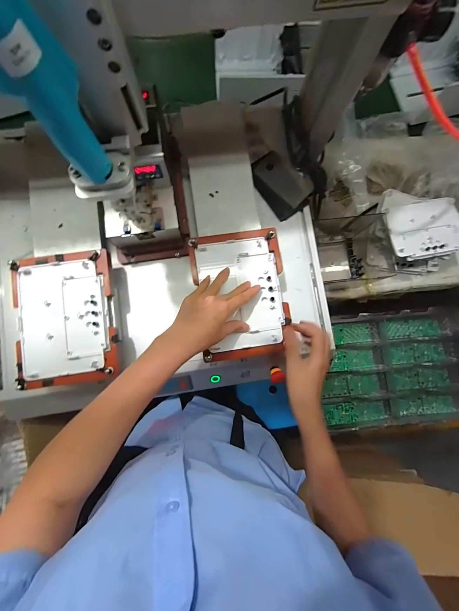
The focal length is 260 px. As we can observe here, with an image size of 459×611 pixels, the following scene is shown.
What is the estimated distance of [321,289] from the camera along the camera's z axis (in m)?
0.521

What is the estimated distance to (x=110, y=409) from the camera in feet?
1.007

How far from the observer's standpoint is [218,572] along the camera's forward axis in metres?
0.178

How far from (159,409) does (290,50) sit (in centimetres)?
88.8

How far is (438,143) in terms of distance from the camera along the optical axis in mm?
634

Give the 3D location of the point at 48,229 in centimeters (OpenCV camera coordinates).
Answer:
(-33.7, -14.1, 48.2)

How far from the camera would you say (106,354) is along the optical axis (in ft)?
1.421

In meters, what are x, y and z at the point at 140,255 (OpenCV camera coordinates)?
(-0.175, -0.097, 0.508)

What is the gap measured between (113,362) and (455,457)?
160.9 centimetres

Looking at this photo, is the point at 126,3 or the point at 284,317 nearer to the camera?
the point at 284,317

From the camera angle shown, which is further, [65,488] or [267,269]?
[267,269]

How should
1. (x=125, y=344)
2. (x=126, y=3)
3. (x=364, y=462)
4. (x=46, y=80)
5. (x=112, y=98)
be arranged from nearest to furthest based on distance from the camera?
(x=46, y=80) → (x=112, y=98) → (x=125, y=344) → (x=126, y=3) → (x=364, y=462)

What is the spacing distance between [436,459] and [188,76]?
1.891m

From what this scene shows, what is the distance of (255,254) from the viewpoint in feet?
1.516

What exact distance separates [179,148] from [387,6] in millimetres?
371

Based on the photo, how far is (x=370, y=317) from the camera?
84.3 centimetres

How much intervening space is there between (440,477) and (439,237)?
1.341 meters

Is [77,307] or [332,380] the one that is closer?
[77,307]

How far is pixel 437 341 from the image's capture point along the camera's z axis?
846 mm

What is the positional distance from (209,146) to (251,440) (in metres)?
0.564

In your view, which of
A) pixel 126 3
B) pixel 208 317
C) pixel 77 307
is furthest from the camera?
pixel 126 3

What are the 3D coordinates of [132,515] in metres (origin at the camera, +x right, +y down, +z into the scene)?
(-0.079, 0.171, 0.211)

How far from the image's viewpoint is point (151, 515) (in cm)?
21.1
